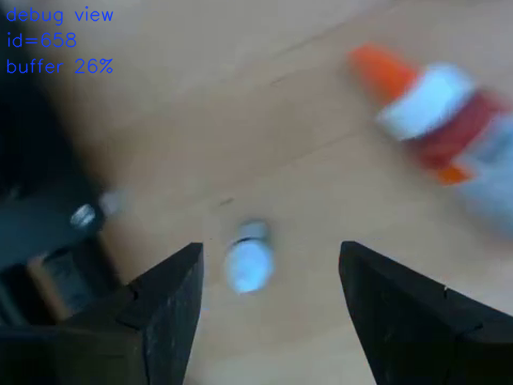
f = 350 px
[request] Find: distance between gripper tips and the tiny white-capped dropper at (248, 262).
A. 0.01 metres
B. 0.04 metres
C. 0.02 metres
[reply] B.
